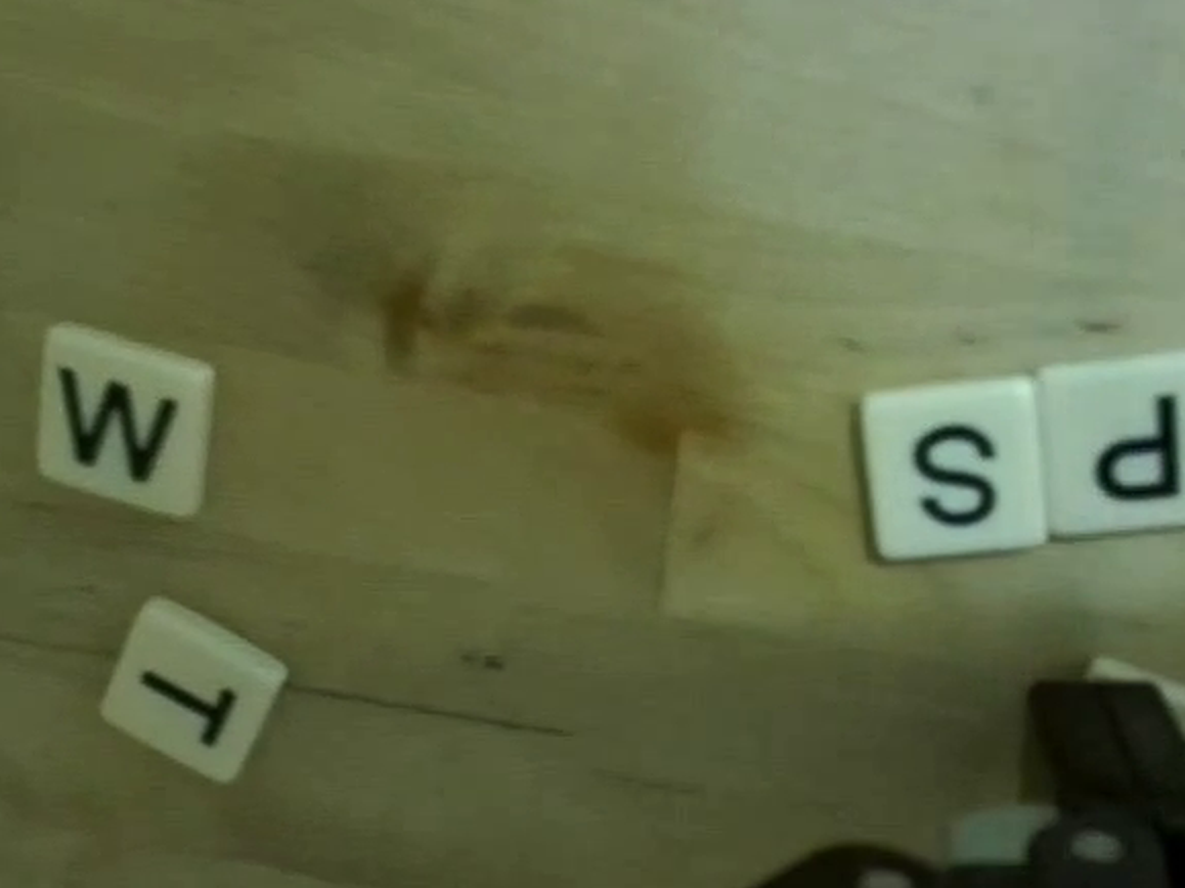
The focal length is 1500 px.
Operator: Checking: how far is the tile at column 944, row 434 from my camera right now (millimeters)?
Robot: 162
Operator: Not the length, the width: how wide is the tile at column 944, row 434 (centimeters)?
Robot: 1.9
